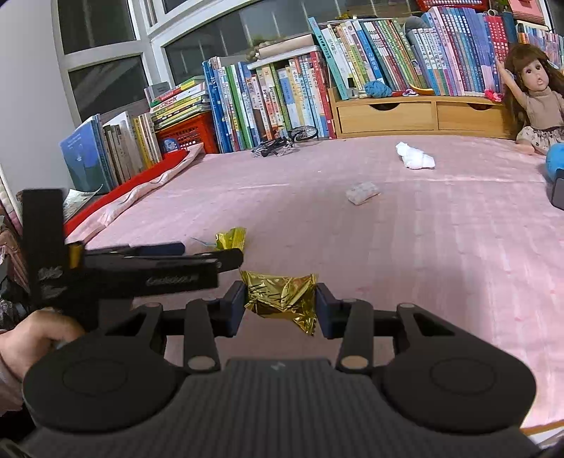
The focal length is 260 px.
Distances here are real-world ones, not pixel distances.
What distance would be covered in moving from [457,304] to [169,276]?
20.5 cm

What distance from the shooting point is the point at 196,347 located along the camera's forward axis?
6.2cm

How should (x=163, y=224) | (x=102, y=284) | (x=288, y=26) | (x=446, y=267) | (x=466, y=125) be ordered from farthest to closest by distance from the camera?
(x=288, y=26)
(x=466, y=125)
(x=163, y=224)
(x=446, y=267)
(x=102, y=284)

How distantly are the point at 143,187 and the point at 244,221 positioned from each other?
1.212ft

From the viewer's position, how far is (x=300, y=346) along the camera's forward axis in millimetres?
164

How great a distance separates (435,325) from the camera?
0.227 ft

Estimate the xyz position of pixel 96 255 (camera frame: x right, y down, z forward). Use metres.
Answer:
(-0.162, 0.027, 0.190)

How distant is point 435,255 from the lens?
0.656ft

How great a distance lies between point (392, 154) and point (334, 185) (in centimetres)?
15.8

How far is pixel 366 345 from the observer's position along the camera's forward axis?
2.48 inches

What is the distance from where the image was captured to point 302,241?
271 mm

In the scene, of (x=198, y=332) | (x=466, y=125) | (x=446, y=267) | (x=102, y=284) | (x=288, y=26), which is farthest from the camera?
(x=288, y=26)

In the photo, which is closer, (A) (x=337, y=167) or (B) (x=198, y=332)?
(B) (x=198, y=332)

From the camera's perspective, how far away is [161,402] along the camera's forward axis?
41 mm

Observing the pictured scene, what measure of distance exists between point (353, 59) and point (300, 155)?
30.7cm

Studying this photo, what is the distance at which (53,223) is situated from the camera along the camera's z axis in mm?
130

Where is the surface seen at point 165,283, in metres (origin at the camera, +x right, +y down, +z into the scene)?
(-0.077, 0.040, 0.164)

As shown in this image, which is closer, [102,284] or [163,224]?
[102,284]

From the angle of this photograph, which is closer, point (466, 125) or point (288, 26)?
point (466, 125)

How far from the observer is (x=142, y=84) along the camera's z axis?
2.956 feet

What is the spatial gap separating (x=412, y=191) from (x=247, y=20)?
0.92 meters

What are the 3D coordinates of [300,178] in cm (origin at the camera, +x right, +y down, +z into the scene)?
(3.3, -7.5, 42.0)

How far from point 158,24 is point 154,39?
3.16 inches
